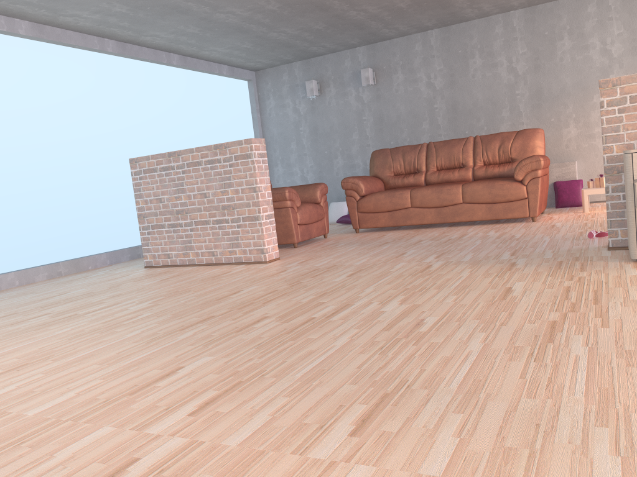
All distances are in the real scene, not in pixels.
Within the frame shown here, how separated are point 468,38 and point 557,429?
6748 mm

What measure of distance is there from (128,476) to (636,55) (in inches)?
277

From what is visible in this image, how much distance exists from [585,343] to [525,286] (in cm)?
95

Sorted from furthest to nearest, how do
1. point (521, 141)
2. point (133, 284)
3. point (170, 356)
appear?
point (521, 141)
point (133, 284)
point (170, 356)

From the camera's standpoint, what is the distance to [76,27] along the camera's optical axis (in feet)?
18.4

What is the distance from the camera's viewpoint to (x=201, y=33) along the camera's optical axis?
632 centimetres

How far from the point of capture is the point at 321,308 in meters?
2.76

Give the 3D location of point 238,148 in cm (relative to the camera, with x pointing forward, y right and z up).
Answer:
(464, -67, 76)

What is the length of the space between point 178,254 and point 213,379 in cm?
337

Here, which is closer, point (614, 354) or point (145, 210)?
point (614, 354)

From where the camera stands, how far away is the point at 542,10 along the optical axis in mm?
6706

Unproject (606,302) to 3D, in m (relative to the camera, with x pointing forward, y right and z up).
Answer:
(2.29, 1.19, -0.27)

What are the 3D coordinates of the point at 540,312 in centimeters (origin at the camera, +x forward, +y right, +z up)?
(225, 91, -30)

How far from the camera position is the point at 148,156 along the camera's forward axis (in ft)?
16.8

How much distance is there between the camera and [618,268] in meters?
2.93

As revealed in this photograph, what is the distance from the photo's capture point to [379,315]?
2502mm

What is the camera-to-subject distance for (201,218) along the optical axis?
493 centimetres

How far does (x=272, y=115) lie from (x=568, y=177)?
4.38 metres

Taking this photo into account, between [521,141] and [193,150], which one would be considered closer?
[193,150]

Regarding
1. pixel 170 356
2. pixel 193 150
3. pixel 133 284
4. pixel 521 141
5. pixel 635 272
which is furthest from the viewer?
pixel 521 141

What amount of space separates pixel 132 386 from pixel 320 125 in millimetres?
6770

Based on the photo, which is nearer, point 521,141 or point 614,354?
point 614,354

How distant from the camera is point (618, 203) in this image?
341 centimetres
